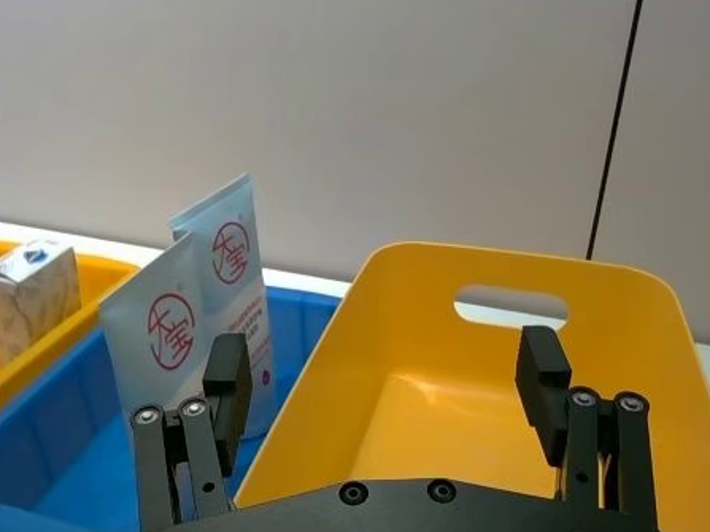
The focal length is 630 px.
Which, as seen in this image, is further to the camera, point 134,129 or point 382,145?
point 134,129

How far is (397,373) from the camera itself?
45.8cm

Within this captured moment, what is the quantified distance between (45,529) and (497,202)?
379 mm

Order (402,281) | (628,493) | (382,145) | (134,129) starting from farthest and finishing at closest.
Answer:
(134,129)
(382,145)
(402,281)
(628,493)

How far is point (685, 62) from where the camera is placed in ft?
1.328

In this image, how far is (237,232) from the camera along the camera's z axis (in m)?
0.368

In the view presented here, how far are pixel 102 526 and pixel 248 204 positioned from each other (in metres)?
0.215

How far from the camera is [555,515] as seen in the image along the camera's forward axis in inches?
4.37

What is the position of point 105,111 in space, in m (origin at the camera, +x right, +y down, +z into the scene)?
(-0.241, -0.149, 0.606)

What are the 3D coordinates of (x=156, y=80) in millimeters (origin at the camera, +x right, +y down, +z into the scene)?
(-179, -167, 566)

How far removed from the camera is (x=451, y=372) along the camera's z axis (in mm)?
450

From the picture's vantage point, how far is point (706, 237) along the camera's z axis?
0.455 m

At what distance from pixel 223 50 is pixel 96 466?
34.0 centimetres

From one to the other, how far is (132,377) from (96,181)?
41.6 cm

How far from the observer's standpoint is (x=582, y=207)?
47.7cm

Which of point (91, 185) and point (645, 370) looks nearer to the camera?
point (645, 370)

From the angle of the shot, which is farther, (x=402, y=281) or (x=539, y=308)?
(x=539, y=308)

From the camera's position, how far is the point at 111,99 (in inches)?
23.42

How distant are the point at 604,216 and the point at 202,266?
30.4 centimetres

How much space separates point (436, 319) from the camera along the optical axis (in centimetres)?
42.8

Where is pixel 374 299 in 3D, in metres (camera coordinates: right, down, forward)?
(0.013, 0.022, 0.414)

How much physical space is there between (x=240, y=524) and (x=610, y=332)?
1.075 feet

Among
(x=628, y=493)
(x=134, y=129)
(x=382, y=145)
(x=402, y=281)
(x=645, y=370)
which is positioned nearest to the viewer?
(x=628, y=493)
